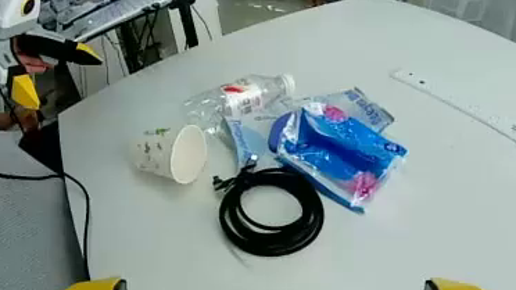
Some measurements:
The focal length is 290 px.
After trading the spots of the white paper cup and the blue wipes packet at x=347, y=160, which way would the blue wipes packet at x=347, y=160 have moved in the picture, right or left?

left

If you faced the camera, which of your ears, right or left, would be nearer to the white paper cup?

right

